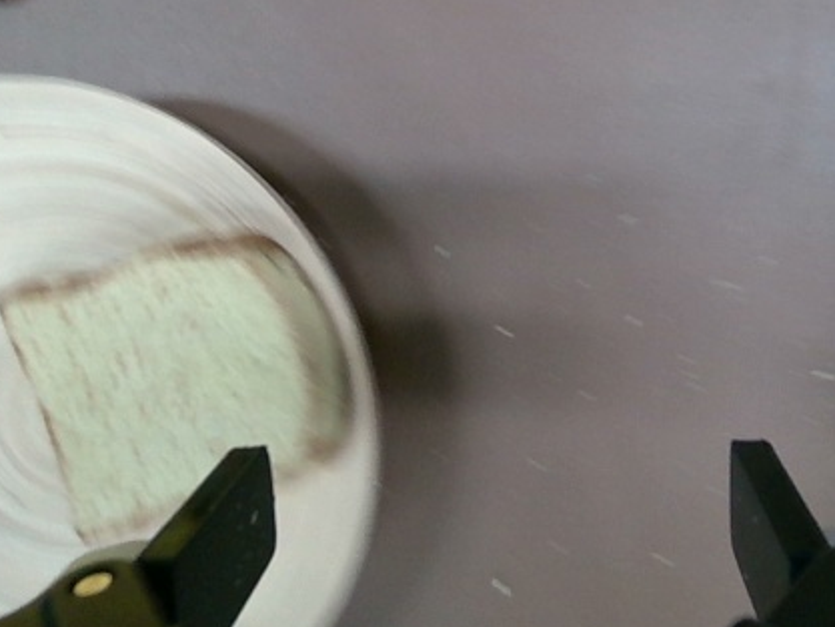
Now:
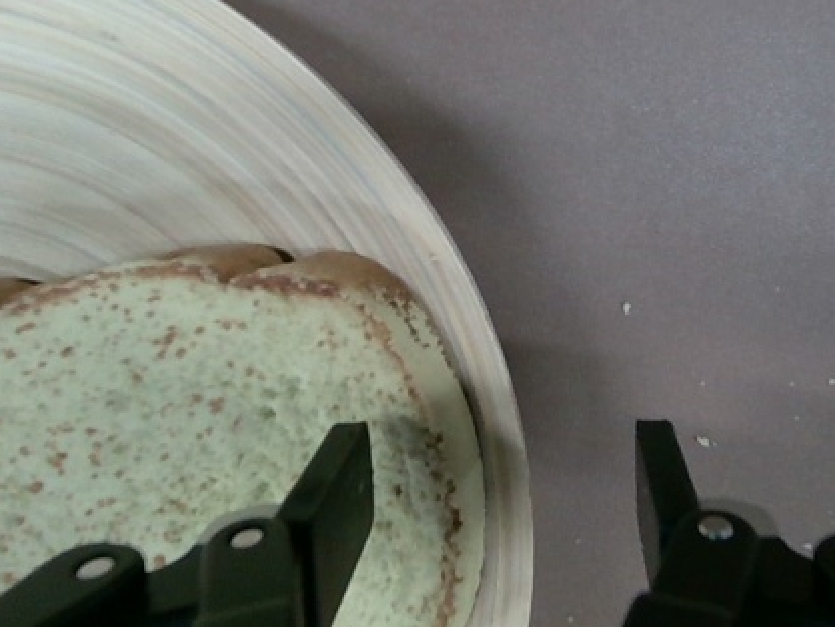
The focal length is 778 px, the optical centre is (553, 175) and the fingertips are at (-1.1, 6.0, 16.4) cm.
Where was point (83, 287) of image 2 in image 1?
[117, 272]
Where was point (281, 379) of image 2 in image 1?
[220, 306]
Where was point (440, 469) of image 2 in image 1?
[302, 341]
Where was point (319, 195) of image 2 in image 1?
[229, 206]
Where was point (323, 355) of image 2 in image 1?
[236, 289]
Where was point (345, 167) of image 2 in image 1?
[238, 190]
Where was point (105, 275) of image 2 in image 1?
[125, 263]
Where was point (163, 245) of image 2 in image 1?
[154, 243]
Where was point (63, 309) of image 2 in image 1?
[110, 286]
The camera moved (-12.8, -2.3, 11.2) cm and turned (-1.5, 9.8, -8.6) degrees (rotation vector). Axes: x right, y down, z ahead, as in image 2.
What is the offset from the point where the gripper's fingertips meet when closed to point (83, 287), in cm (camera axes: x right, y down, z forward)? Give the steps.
Same point in image 1: (117, 272)
Lens distortion: small
With the camera's turn undone = (117, 272) rotated by (1.5, -9.8, 8.6) degrees = (-87, 177)
Parallax in x = -87 - 83 = -170 px
Pixels from centre = -87 - 553 = -640 px
Depth = (focal length * move right - pixels from centre * move ahead) / parallax = (778 * (-12.8) - (-640) * 11.2) / (-170) = (-9958.4 - (-7168)) / (-170) = -2790.4 / (-170) = 16.4 cm
Right of the camera = (x - centre x) * depth / focal length = (83 - 553) * 16.4 / 778 = -9.9 cm
Down from the camera = (y - centre y) * depth / focal length = (287 - 175) * 16.4 / 778 = 2.4 cm
From the fingertips = (right, down, depth) - fingertips = (-9.9, 2.4, 16.4) - (-1.1, 6.0, 16.4) = (-8.8, -3.6, 0.0) cm
Between the fingers? no
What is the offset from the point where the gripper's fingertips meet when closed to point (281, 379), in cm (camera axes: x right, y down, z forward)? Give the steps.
Same point in image 1: (220, 306)
Lens distortion: small
With the camera's turn undone = (220, 306) rotated by (1.5, -9.8, 8.6) degrees = (34, 230)
Parallax in x = 34 - 281 = -247 px
Pixels from centre = 34 - 553 = -519 px
Depth = (focal length * move right - pixels from centre * move ahead) / parallax = (778 * (-12.8) - (-519) * 11.2) / (-247) = (-9958.4 - (-5812.8)) / (-247) = -4145.6 / (-247) = 16.8 cm
Right of the camera = (x - centre x) * depth / focal length = (281 - 553) * 16.8 / 778 = -5.9 cm
Down from the camera = (y - centre y) * depth / focal length = (379 - 175) * 16.8 / 778 = 4.4 cm
From the fingertips = (right, down, depth) - fingertips = (-5.9, 4.4, 16.8) - (-1.1, 6.0, 16.4) = (-4.8, -1.6, 0.4) cm
Between the fingers? maybe
